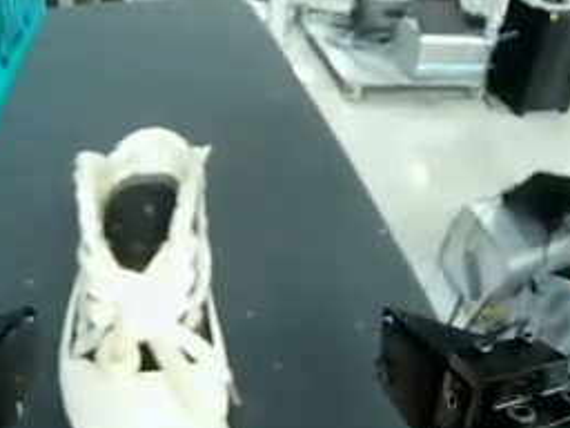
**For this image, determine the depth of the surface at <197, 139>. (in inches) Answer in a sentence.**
In camera coordinates, the surface at <197, 139> has a depth of 18.0 in.

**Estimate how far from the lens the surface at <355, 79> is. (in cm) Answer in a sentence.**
The distance from the camera to the surface at <355, 79> is 196.8 cm.

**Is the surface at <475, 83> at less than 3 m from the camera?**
Yep

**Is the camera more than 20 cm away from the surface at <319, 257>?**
Yep

